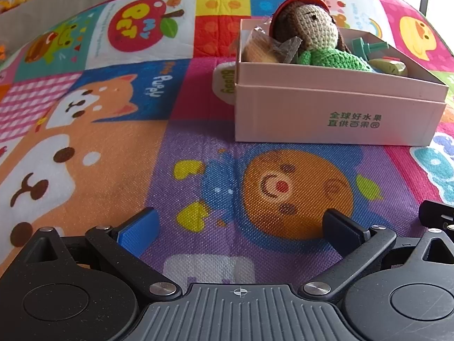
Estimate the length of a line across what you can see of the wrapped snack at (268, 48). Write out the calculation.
Physical size ≈ 4.6 cm
Endpoints: (245, 42), (295, 57)
Size in pixels = √((295 − 245)² + (57 − 42)²) = 52 px
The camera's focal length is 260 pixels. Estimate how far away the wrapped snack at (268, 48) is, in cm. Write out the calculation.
Depth = focal length × physical size / size in pixels = 260 × 4.6 / 52 = 23.0 cm
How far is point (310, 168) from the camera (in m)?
0.195
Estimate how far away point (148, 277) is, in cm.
6.5
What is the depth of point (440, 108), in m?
0.191
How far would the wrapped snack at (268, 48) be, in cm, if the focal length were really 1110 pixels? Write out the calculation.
Depth = focal length × physical size / size in pixels = 1110 × 4.6 / 52 = 98.2 cm
